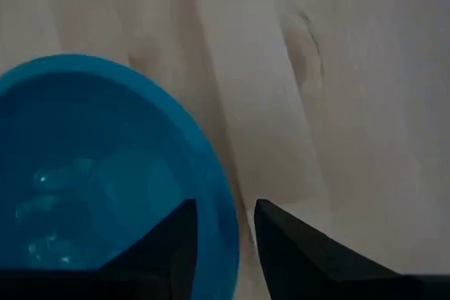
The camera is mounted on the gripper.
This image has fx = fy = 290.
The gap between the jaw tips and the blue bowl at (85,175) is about 10.5 cm.
